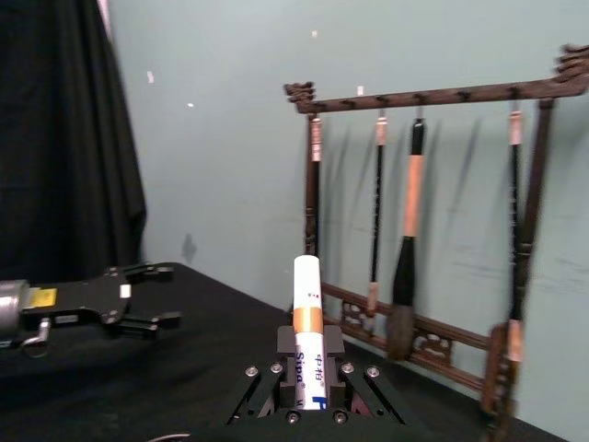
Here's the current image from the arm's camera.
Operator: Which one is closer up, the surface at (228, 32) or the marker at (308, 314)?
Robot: the marker at (308, 314)
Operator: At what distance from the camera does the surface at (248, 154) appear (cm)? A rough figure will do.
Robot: 65 centimetres
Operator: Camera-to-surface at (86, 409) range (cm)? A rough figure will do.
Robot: 40 centimetres
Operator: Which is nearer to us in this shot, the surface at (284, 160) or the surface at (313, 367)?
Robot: the surface at (313, 367)
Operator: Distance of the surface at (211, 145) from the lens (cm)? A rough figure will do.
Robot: 73 centimetres
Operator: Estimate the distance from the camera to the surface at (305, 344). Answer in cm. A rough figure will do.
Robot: 15 centimetres
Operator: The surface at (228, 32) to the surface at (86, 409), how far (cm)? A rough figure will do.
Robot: 61 centimetres
